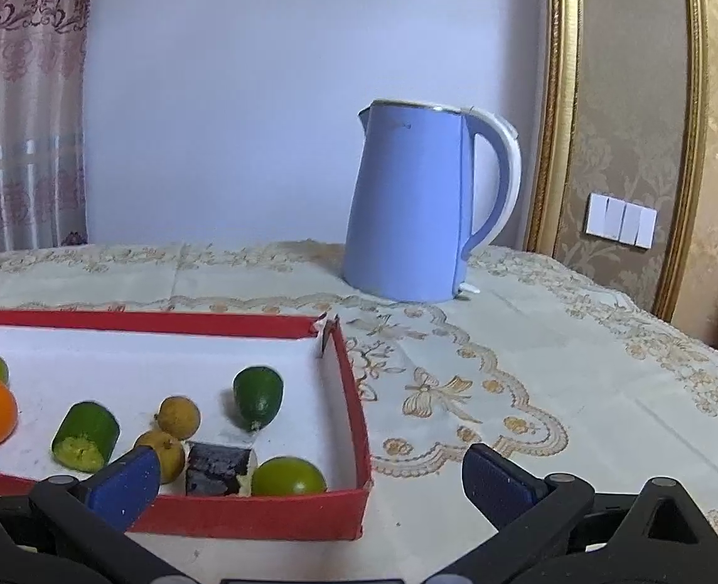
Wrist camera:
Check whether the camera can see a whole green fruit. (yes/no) Yes.
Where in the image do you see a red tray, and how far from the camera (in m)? (253, 519), 0.182 meters
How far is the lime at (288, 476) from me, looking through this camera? ~0.197 meters.
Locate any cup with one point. Not in view.
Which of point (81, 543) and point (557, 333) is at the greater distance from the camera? Point (557, 333).
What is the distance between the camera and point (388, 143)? ~0.506 meters.
